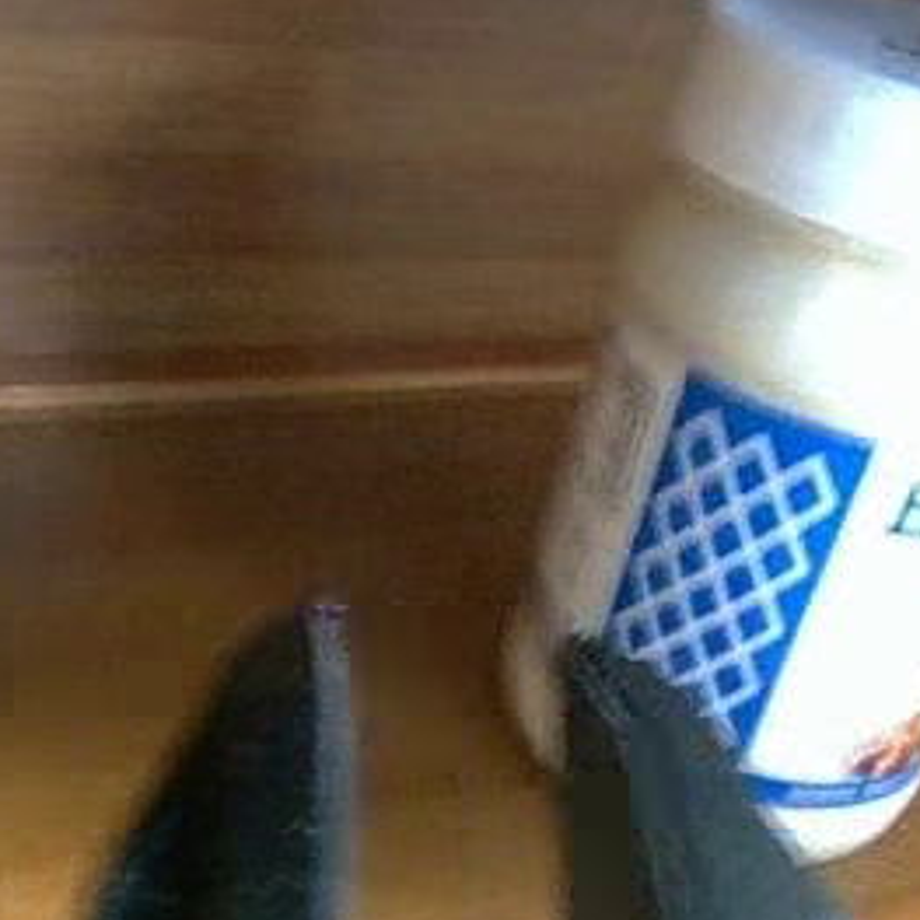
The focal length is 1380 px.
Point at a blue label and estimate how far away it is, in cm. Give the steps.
Pixel: (750, 494)
Edge pixels: (638, 528), (810, 597)
Size in pixels = √((810 − 638)² + (597 − 528)²) = 185 px
Physical size ≈ 2.0 cm
Distance from the camera = focal length × physical size / size in pixels = 1380 × 2.0 / 185 = 14.9 cm
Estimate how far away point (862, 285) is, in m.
0.137
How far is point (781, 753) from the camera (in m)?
0.160
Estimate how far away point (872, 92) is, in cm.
13.0
